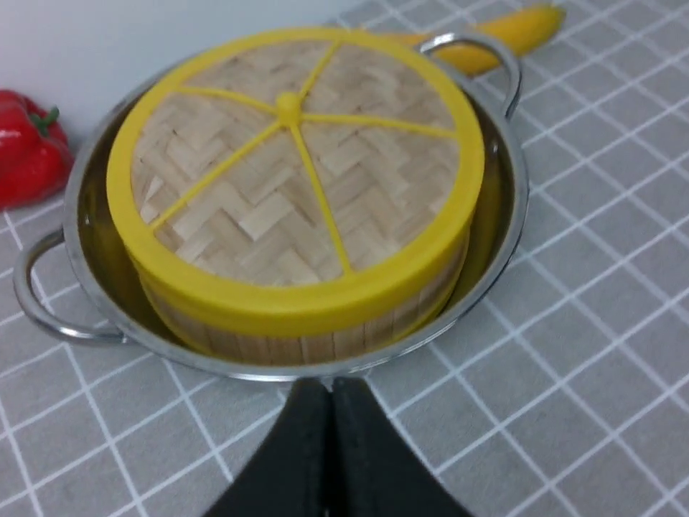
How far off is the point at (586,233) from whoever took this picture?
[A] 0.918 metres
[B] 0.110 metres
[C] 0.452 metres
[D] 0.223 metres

C

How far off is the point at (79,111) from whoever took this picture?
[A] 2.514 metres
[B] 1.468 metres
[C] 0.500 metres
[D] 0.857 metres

C

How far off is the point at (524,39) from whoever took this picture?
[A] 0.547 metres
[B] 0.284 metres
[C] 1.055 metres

A

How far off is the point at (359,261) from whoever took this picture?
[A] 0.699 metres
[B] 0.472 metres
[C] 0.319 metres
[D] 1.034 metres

C

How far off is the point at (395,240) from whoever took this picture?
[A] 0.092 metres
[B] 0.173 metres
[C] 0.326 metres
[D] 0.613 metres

C

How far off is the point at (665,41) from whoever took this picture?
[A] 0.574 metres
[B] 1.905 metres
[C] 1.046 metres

A

